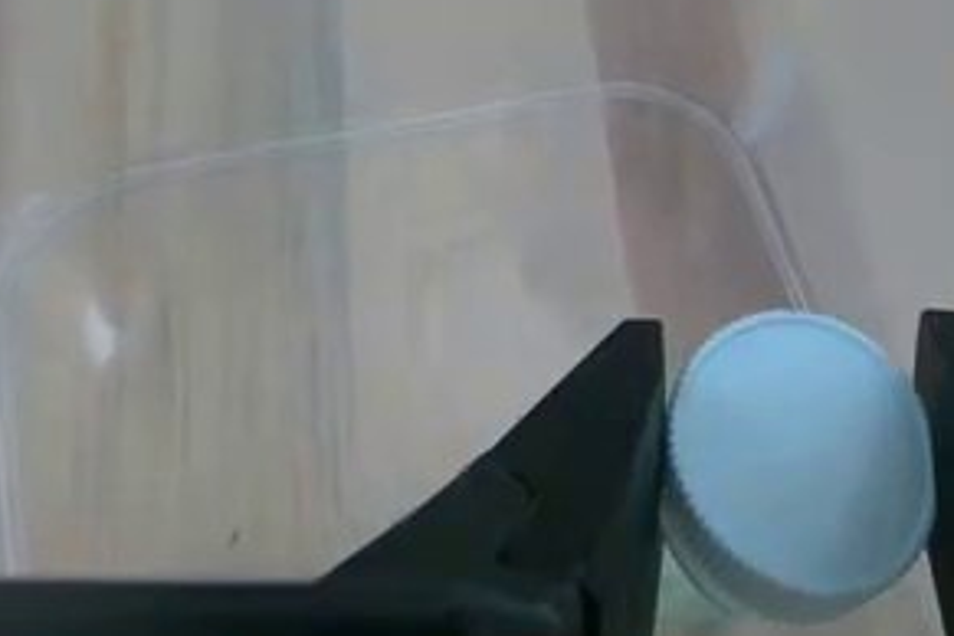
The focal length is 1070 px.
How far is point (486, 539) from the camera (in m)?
0.064
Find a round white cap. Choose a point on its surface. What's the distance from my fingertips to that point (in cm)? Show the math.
Where the fingertips would meet: at (733, 358), depth: about 10.9 cm
Round white cap: at (798, 457), depth: about 8.9 cm
Ahead = object depth - fingertip depth = 8.9 - 10.9 = -2.0 cm
Right of the fingertips: about 0.4 cm
Down from the fingertips: about 0.5 cm
Distance = sqrt(ahead^2 + right^2 + down^2) = sqrt((-2.0)^2 + 0.4^2 + 0.5^2) = 2.1 cm
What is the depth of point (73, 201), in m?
0.160
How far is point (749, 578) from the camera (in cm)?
8.4
